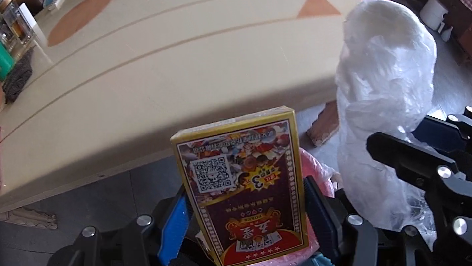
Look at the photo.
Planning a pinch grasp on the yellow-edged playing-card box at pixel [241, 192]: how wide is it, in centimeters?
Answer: Just about 5.7 centimeters.
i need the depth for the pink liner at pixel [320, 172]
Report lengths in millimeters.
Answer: About 375 millimeters from the camera.
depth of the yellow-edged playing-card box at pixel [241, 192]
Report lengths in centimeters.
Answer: Roughly 9.6 centimeters.
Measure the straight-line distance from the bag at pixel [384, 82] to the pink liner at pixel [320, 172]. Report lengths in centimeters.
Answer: It's about 30.7 centimeters.
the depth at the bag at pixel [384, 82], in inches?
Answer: Estimated at 3.7 inches.
